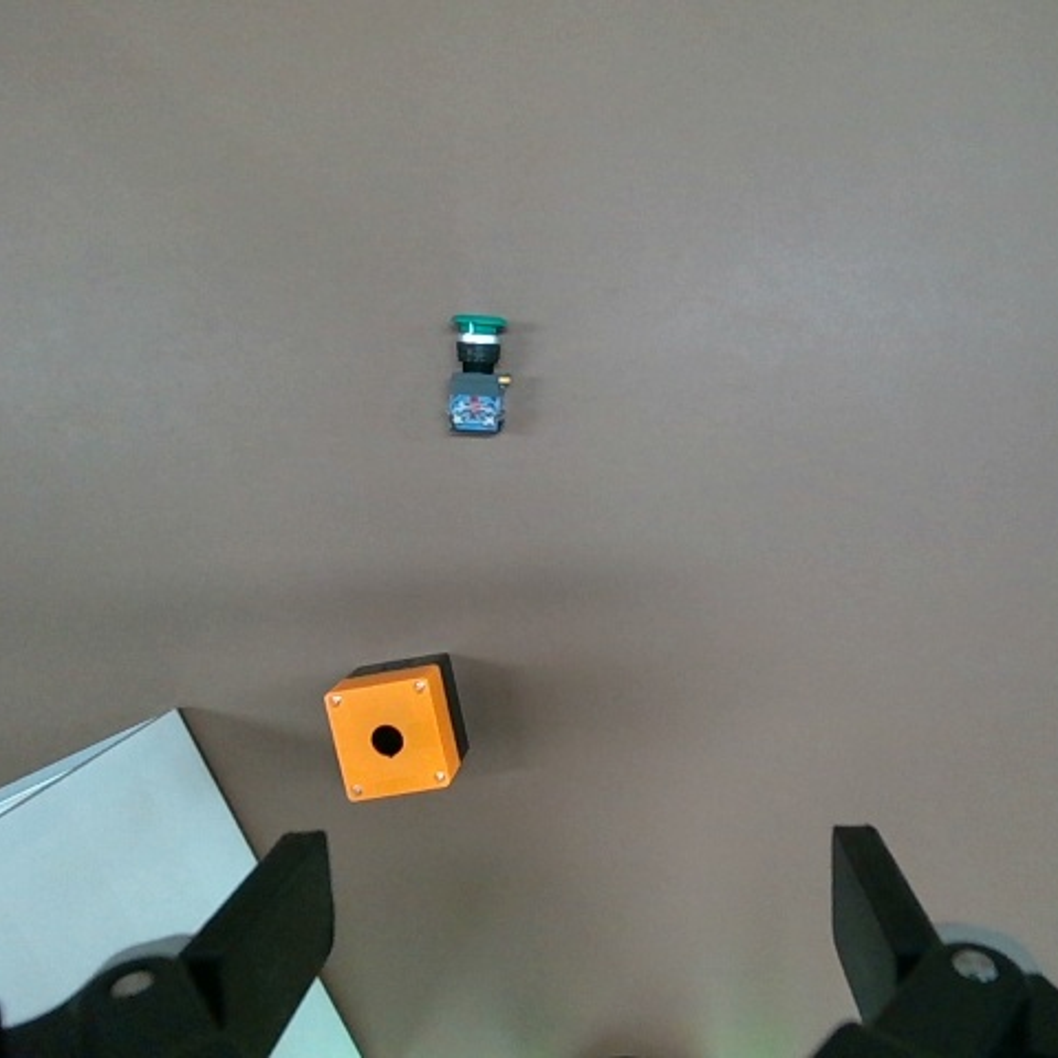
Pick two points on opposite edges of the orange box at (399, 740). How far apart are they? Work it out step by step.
Physical size ≈ 8.8 cm
Edges: (386, 665), (409, 793)
Size in the image = √((409 - 386)² + (793 - 665)²) = 130 px
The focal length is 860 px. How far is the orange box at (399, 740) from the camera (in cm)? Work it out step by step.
Depth = focal length · physical size / size in the image = 860 · 8.8 / 130 = 58.2 cm
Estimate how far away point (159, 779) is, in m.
0.578
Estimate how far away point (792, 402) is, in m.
0.597
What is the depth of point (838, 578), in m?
0.614
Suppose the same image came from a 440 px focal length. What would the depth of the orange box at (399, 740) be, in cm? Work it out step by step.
Depth = focal length · physical size / size in the image = 440 · 8.8 / 130 = 29.8 cm
